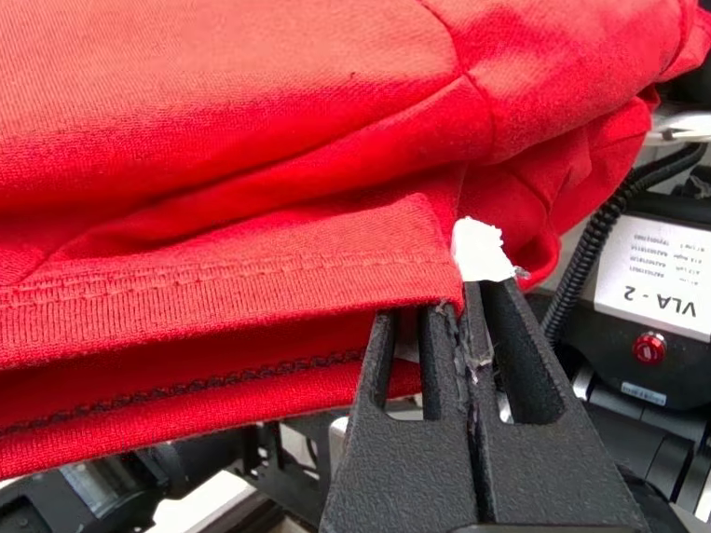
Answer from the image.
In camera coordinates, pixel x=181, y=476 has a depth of 541 mm.
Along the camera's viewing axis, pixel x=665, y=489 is 426 mm out.
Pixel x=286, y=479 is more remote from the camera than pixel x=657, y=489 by 188 mm.
